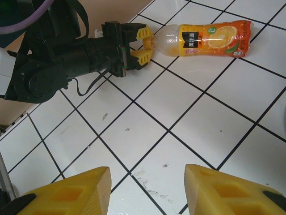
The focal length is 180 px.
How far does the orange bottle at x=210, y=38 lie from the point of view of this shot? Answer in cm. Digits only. 31.6
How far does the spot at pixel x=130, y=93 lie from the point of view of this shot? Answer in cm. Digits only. 38.1
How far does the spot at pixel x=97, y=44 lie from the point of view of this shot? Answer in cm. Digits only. 29.6
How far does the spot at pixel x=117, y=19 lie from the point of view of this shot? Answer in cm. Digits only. 53.7
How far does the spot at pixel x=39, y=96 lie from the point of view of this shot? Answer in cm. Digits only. 23.7
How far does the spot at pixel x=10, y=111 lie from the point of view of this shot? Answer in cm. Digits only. 48.5
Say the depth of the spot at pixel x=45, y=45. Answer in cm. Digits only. 23.6
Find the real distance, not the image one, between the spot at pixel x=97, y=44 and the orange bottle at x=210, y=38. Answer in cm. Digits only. 20.0
